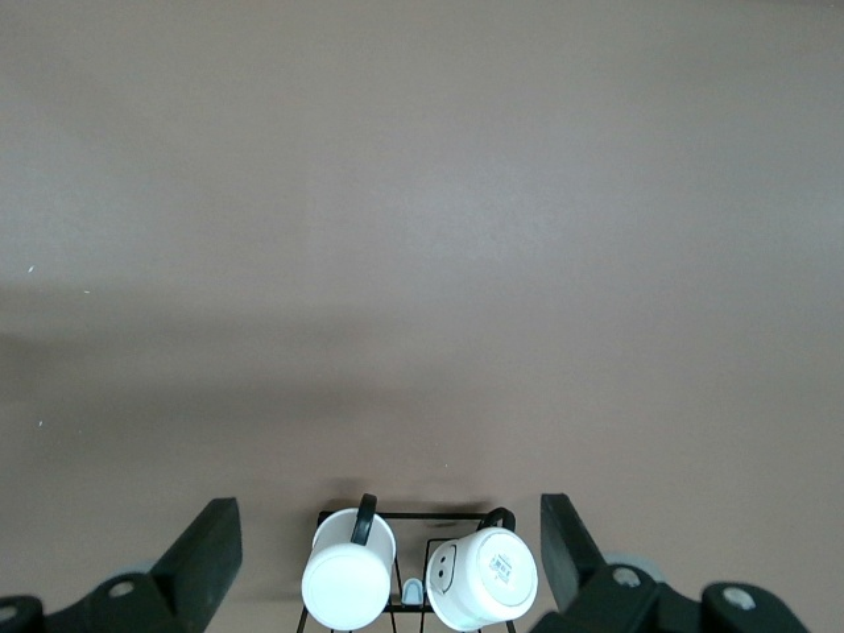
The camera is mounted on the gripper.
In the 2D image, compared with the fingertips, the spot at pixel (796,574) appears lower.
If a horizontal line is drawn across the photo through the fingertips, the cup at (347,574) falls below it.
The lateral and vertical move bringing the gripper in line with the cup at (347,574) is 6 centimeters to the left and 21 centimeters down.
